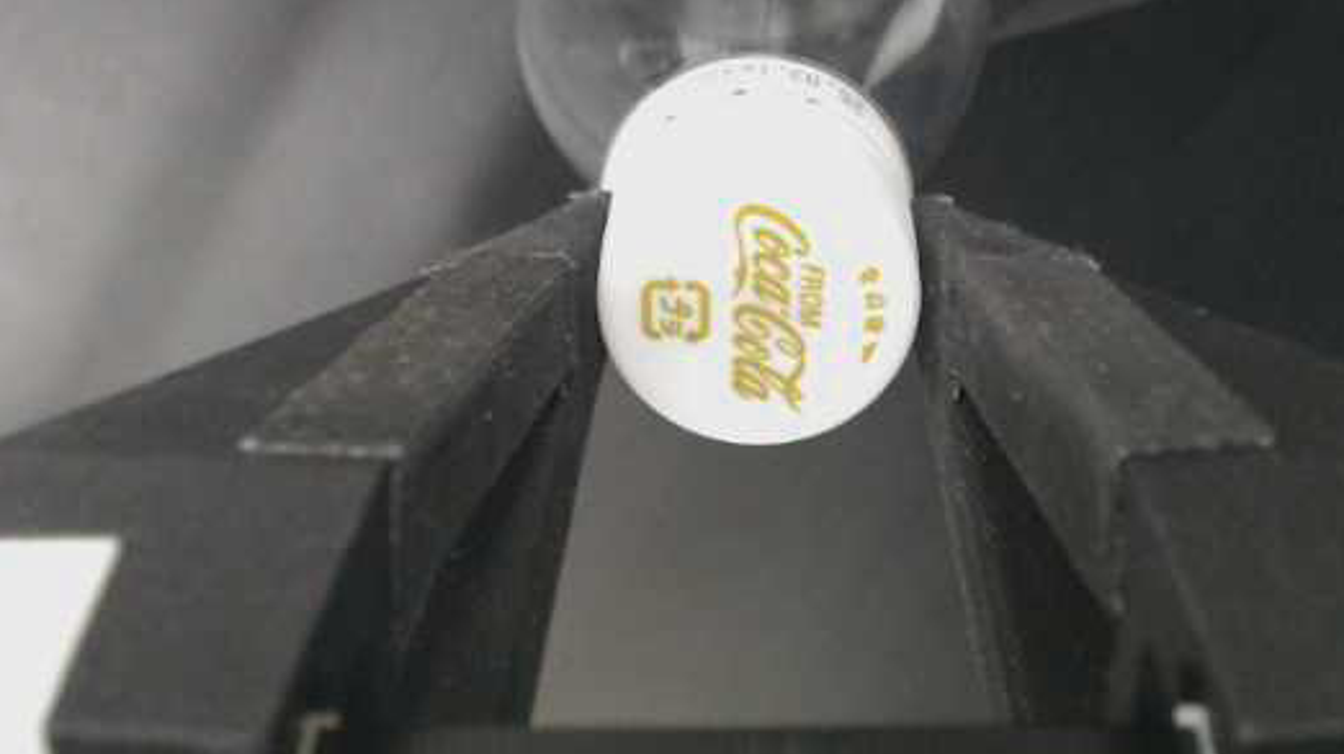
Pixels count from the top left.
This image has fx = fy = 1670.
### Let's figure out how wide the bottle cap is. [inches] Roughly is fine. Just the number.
1

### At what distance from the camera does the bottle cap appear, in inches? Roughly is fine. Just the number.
6

